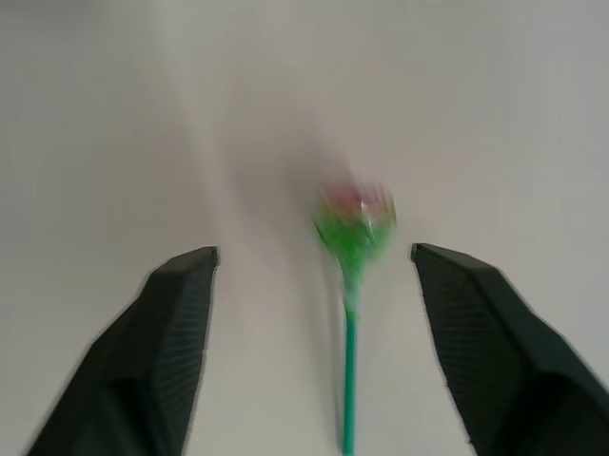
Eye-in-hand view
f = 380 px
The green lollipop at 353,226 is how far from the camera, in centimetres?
Depth: 12.9 cm.

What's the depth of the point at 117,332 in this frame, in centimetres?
Approximately 6.6 cm.

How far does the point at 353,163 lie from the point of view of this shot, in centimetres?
Close to 13.5 cm.

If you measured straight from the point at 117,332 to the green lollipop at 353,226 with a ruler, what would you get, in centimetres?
About 8.3 cm, straight-line.

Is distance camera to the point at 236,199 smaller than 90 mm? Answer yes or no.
No.

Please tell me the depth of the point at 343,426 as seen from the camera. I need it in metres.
I'd estimate 0.135 m.

